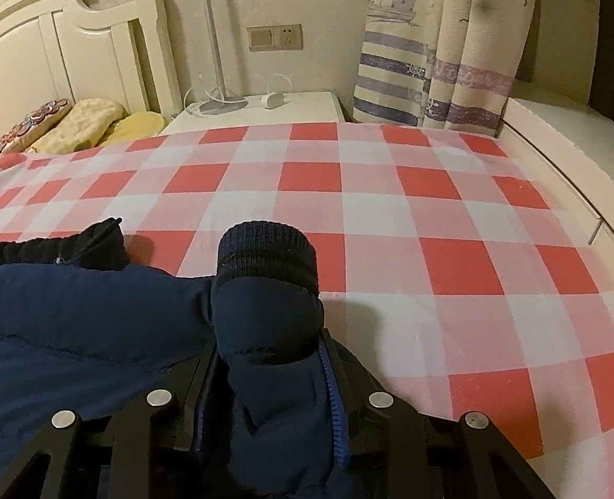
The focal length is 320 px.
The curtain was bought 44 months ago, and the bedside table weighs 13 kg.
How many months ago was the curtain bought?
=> 44 months ago
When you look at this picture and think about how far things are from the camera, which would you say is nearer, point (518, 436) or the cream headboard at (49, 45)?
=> That's point (518, 436).
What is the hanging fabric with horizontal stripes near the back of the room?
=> A curtain
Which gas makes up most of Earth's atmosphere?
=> Nitrogen
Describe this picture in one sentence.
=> A black gripper is at a navy padded garment with dark ribbed trim, lying on a bed with a red-and-white checked cover, with a cream headboard, a white bedside table and a striped curtain behind.
